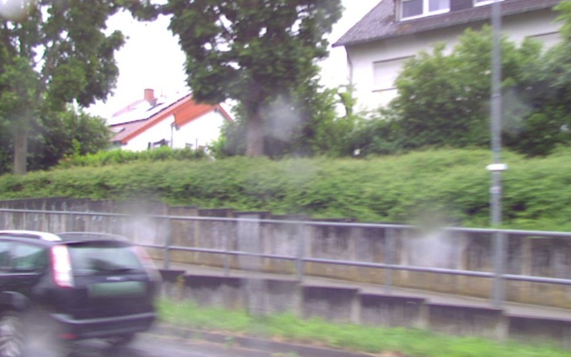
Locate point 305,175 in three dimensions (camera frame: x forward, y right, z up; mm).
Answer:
(12425, 412, 51)

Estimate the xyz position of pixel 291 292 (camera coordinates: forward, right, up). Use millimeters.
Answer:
(8891, 96, -1628)

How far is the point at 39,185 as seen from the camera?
18210 mm

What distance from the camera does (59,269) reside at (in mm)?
7177

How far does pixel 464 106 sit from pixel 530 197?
277 inches

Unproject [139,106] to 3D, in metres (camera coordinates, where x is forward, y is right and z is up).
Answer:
(53.37, -12.56, 5.98)

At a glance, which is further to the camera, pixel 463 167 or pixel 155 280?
pixel 463 167

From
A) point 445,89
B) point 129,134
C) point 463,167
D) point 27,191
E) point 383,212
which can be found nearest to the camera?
point 383,212

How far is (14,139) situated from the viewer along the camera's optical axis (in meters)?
20.6

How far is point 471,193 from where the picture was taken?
9980mm

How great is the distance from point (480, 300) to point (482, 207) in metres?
1.74

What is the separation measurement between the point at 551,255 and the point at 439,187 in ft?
7.67

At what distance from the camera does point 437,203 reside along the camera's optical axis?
1034cm

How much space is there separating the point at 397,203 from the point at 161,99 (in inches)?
1745

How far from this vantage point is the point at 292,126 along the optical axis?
1972 centimetres

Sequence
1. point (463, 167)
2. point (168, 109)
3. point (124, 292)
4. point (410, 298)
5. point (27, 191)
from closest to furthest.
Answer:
point (124, 292) → point (410, 298) → point (463, 167) → point (27, 191) → point (168, 109)

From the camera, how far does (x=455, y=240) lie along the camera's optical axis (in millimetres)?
9623

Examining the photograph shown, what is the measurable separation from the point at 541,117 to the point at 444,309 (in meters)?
9.80

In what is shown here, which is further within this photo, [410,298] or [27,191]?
[27,191]

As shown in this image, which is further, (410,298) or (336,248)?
(336,248)

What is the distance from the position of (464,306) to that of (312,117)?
12.3 meters

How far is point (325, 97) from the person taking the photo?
780 inches

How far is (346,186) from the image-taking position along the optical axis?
37.8 feet
